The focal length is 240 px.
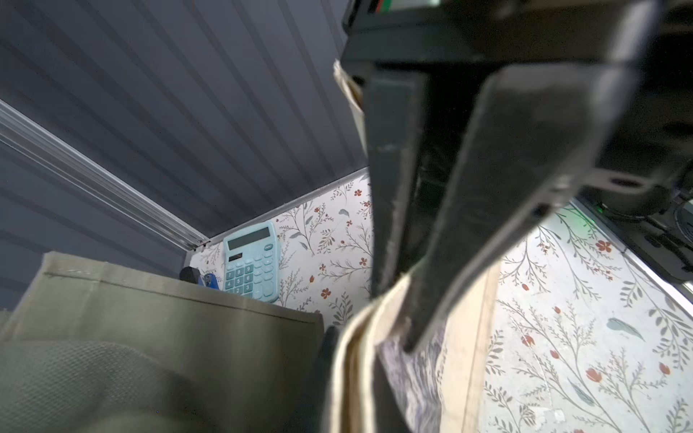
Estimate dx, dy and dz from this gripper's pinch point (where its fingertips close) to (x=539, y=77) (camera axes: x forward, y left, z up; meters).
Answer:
(-0.046, -0.039, 0.077)

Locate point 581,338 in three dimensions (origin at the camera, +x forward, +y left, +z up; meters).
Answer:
(0.267, -0.259, -0.127)

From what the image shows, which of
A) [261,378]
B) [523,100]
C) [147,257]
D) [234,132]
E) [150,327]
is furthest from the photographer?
[147,257]

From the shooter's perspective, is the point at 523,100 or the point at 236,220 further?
the point at 236,220

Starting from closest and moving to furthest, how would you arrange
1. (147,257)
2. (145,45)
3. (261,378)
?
1. (261,378)
2. (145,45)
3. (147,257)

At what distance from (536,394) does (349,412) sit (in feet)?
0.995

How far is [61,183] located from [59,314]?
44.1cm

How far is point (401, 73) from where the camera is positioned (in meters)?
0.071

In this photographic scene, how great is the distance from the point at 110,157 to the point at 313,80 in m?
0.395

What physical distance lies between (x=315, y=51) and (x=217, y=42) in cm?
14.7

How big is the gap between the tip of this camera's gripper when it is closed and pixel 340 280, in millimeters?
317

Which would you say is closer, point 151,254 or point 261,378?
point 261,378

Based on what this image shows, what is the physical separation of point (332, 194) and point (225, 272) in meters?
0.261

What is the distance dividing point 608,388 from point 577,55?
0.347 m

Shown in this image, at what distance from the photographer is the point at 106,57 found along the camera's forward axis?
347 mm

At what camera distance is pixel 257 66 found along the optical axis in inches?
15.58

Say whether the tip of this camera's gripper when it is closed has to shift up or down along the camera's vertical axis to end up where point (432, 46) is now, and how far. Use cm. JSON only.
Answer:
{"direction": "up", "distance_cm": 9.3}

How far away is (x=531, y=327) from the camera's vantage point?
0.943 ft

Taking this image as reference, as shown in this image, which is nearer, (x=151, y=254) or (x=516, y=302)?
(x=516, y=302)

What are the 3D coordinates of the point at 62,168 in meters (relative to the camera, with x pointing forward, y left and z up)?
(0.410, 0.482, 0.076)

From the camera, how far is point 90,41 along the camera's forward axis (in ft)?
1.089

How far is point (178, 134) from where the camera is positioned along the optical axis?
44.4 cm

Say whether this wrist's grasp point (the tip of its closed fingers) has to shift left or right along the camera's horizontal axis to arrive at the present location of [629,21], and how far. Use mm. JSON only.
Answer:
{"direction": "right", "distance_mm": 49}

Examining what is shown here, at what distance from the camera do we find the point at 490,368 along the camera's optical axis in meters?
0.281

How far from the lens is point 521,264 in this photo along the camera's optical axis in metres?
0.326

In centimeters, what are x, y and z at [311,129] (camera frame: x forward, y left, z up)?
(49.4, 7.1, 16.5)

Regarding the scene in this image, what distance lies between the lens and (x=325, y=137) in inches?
20.18
